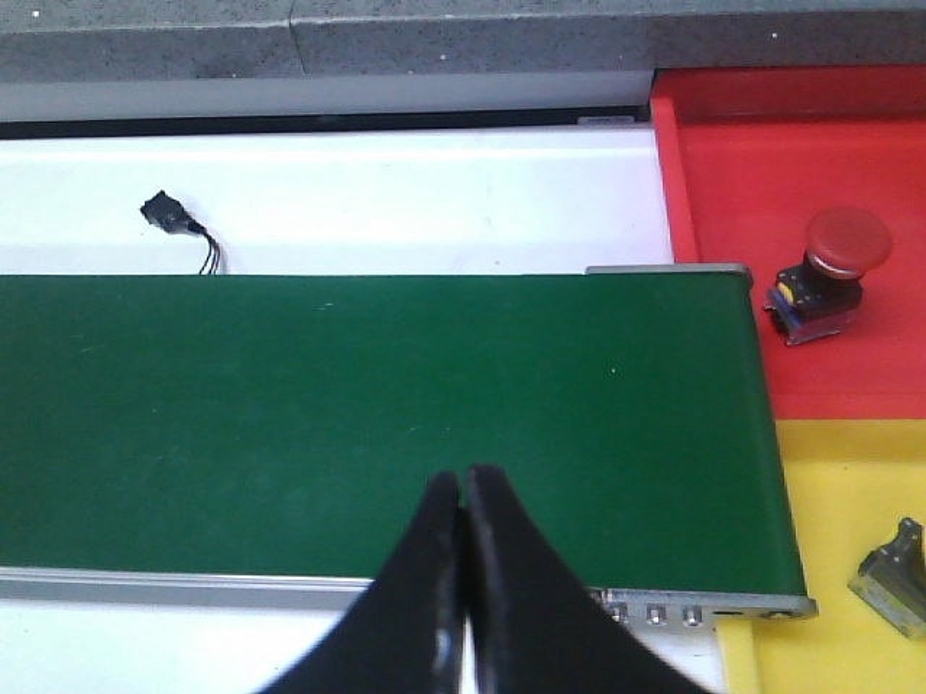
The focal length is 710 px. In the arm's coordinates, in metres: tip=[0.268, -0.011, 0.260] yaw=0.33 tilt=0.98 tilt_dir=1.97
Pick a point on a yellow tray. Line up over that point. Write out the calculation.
Yellow tray: pixel (857, 473)
Going straight down, the gripper lands at: (525, 691)
Gap right in the image ≈ 0.165 m
Gap up in the image ≈ 0.096 m
Image right, in the arm's axes = (cos(yaw), sin(yaw)) = (cos(0.33), sin(0.33)) = (0.946, 0.324)
Image up, in the arm's axes = (-sin(yaw), cos(yaw)) = (-0.324, 0.946)
Move = gap right × image right + gap up × image up = 0.165 × (0.946, 0.324) + 0.096 × (-0.324, 0.946) = (0.125, 0.144) m
Goal = tip + move = (0.268, -0.011) + (0.125, 0.144) = (0.393, 0.133) m
Distance to move = √(0.125² + 0.144²) = 0.191 m
Lined up to begin with (within 0.02 m)? 0.191 ≥ 0.02, so no
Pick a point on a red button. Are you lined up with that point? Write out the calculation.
Red button: pixel (847, 237)
Going straight down, the gripper lands at: (525, 691)
Gap right in the image ≈ 0.164 m
Gap up in the image ≈ 0.180 m
Image right, in the arm's axes = (cos(yaw), sin(yaw)) = (cos(0.33), sin(0.33)) = (0.946, 0.324)
Image up, in the arm's axes = (-sin(yaw), cos(yaw)) = (-0.324, 0.946)
Move = gap right × image right + gap up × image up = 0.164 × (0.946, 0.324) + 0.180 × (-0.324, 0.946) = (0.097, 0.223) m
Goal = tip + move = (0.268, -0.011) + (0.097, 0.223) = (0.365, 0.212) m
Distance to move = √(0.097² + 0.223²) = 0.243 m
Lined up (within 0.02 m)? 0.243 ≥ 0.02, so no
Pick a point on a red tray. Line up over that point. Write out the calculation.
Red tray: pixel (763, 148)
Going straight down, the gripper lands at: (525, 691)
Gap right in the image ≈ 0.175 m
Gap up in the image ≈ 0.312 m
Image right, in the arm's axes = (cos(yaw), sin(yaw)) = (cos(0.33), sin(0.33)) = (0.946, 0.324)
Image up, in the arm's axes = (-sin(yaw), cos(yaw)) = (-0.324, 0.946)
Move = gap right × image right + gap up × image up = 0.175 × (0.946, 0.324) + 0.312 × (-0.324, 0.946) = (0.064, 0.352) m
Goal = tip + move = (0.268, -0.011) + (0.064, 0.352) = (0.332, 0.341) m
Distance to move = √(0.064² + 0.352²) = 0.358 m
Lined up to begin with (within 0.02 m)? 0.358 ≥ 0.02, so no
